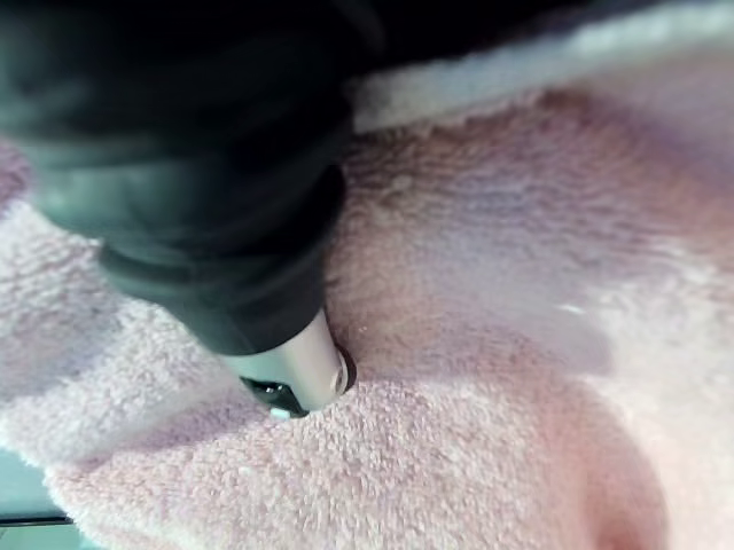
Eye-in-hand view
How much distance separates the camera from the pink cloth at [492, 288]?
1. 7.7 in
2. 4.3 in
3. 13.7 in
2
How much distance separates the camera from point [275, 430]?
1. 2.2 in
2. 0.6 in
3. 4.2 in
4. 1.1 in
3
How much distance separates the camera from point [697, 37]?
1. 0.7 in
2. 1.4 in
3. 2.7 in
3
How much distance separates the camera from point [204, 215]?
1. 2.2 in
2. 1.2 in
1
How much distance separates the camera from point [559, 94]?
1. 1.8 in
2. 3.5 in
2
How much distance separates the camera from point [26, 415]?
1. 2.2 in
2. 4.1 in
2
